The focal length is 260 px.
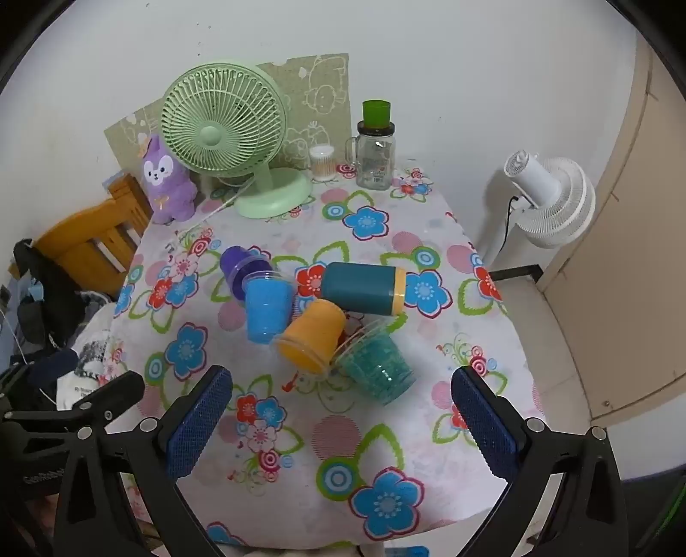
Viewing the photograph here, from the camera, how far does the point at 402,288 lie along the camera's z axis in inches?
12.66

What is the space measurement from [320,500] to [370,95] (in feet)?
2.36

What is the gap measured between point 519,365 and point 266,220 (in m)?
0.51

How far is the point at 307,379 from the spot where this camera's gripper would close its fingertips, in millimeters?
208

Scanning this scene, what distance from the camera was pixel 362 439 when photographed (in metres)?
0.27

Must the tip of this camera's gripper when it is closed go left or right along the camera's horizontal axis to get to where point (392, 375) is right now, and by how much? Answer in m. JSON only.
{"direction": "right", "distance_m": 0.053}

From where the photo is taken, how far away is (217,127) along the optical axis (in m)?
0.29

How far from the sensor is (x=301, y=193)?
0.52 metres

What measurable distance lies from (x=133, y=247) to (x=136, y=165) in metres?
0.29

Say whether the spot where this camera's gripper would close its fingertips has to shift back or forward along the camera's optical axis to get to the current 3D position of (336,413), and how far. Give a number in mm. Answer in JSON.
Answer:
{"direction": "forward", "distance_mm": 164}

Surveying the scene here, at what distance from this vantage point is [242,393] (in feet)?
1.02

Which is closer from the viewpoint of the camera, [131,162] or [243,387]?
[243,387]

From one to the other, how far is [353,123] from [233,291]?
1.514 ft

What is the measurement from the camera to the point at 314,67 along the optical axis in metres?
0.40

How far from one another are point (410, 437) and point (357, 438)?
0.06 m

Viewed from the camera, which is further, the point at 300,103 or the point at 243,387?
the point at 300,103

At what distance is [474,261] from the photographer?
1.337ft

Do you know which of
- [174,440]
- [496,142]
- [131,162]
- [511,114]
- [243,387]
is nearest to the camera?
[174,440]

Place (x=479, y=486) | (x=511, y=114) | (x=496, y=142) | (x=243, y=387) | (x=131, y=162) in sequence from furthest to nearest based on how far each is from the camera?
(x=496, y=142) > (x=511, y=114) > (x=131, y=162) > (x=243, y=387) > (x=479, y=486)

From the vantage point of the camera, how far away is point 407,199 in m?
0.51

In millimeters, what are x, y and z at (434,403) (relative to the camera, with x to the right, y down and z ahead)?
(115, 136, 289)

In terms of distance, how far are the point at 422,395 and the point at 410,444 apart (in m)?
0.06

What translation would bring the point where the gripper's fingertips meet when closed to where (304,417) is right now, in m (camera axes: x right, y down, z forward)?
(-0.045, 0.114, 0.163)

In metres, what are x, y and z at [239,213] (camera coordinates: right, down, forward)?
(-0.213, -0.168, 0.513)

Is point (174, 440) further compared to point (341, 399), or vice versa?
point (341, 399)

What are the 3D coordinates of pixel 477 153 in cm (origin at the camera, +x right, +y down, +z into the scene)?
(39.4, -40.2, 60.9)

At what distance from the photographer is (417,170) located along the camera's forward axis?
1.872 ft
